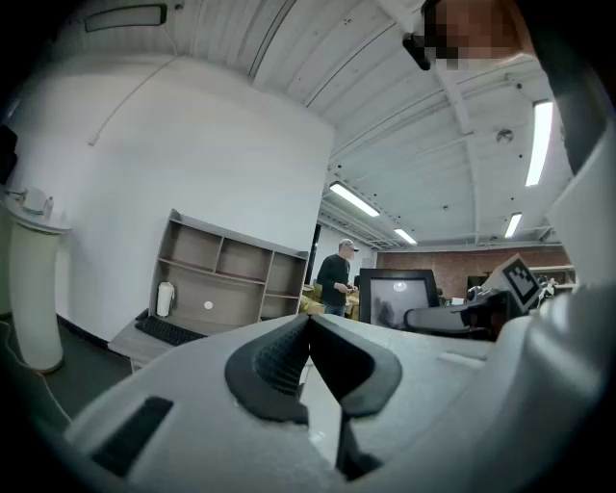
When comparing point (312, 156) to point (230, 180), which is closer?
point (230, 180)

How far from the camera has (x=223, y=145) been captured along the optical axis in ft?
2.780

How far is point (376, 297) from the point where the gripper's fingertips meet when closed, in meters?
0.113

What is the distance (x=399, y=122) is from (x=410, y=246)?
447.8cm

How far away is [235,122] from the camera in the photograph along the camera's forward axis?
886 millimetres

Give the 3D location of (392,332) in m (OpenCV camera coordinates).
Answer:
(0.049, 0.052, 0.071)

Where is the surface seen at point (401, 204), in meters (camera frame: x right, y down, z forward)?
(2.045, -0.888, 2.829)

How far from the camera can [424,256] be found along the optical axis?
4.224 metres

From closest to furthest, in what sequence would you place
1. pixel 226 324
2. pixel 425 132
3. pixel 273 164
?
pixel 226 324, pixel 273 164, pixel 425 132

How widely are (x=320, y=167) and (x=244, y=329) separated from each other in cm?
149.5

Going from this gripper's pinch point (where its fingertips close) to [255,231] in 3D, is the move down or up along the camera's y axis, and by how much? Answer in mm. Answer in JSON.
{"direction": "up", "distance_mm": 144}

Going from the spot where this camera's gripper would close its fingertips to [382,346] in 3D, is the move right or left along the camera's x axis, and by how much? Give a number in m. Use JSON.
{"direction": "right", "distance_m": 0.029}

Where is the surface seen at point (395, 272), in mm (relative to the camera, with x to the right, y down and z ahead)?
(126, 41, 192)

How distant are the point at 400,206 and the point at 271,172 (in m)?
3.020

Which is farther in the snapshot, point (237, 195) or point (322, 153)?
point (322, 153)

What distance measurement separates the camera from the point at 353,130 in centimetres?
156.5

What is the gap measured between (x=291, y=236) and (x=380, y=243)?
4.731 meters

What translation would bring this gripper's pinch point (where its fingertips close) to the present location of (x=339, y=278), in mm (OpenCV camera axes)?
(387, 390, 1735)

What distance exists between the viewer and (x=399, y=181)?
2.206 metres

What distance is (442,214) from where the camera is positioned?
261.3 centimetres

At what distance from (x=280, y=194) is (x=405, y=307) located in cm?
108.9

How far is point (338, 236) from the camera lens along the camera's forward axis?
15.748 feet

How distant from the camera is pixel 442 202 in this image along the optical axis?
7.482 feet

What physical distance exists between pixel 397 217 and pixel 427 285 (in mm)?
3912

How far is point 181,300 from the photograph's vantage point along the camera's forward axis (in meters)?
0.672

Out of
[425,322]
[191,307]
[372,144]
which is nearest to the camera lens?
[425,322]

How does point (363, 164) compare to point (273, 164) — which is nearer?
point (273, 164)
